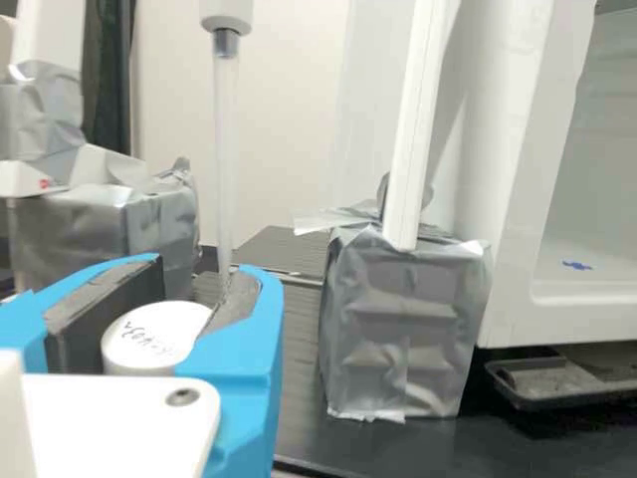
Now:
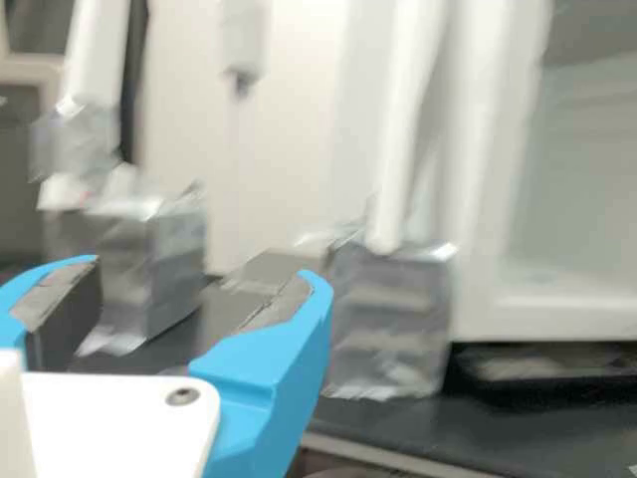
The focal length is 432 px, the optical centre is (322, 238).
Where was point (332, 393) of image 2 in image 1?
[340, 413]
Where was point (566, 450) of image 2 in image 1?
out of view
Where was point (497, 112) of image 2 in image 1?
[543, 71]
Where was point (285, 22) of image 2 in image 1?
out of view
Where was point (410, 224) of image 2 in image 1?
[430, 209]
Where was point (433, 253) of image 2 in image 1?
[459, 249]
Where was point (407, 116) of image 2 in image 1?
[430, 78]
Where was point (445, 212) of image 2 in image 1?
[473, 197]
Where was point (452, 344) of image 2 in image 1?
[479, 353]
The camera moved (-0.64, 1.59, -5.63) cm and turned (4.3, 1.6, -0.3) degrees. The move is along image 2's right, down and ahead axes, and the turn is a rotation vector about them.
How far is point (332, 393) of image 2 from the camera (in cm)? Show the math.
Match in image 1: (340, 413)
Lens distortion: small
Without the rotation = (340, 413) rotated by (-4.3, -1.6, 0.3) degrees = (327, 452)
Disparity in y = 452 - 393 = 59 px
Pixels from centre = 452 - 238 = 214 px
Depth = (focal length * move down - pixels from centre * move ahead) / disparity = (432 * 1.59 - 214 * (-5.63)) / 59 = (686.88 - (-1204.82)) / 59 = 1891.7 / 59 = 32.1 cm
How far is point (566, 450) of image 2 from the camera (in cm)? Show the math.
Match in image 1: out of view, so can't triangulate
Estimated depth ≈ 29.0 cm
